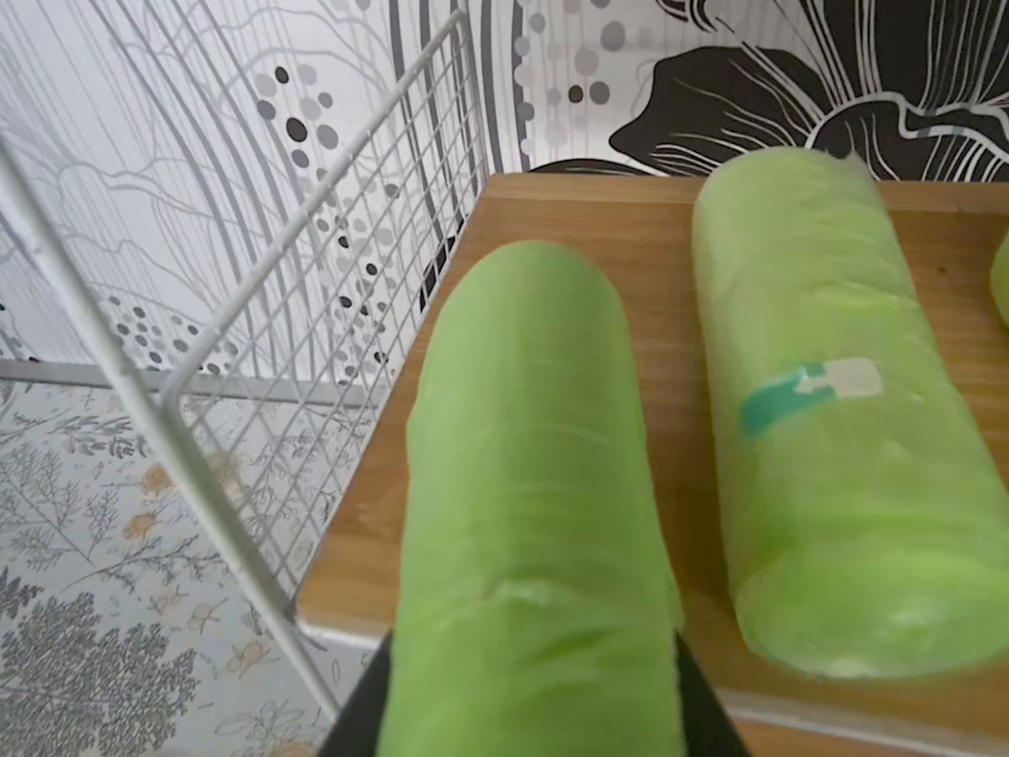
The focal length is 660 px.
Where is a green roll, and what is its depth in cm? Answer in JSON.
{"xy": [880, 556], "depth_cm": 11.0}
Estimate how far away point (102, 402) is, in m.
0.561
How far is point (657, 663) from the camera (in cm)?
7.5
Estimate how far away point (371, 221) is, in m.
0.470
